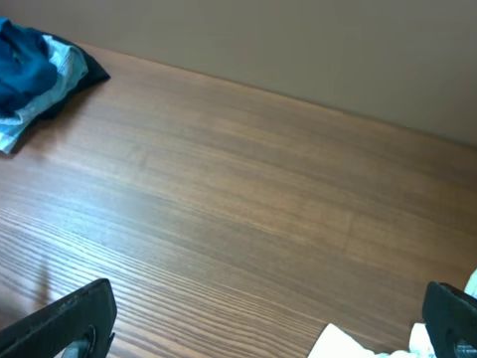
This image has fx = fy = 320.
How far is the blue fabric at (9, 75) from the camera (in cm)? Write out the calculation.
Real size ~ 19.0 cm
Edges: (9, 21), (9, 115)
Size in the image = 115 - 21 = 94 px
Depth = focal length * real size / size in the image = 320 * 19.0 / 94 = 64.7 cm
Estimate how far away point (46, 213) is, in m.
0.585
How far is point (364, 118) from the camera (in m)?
0.808
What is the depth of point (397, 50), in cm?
65.1
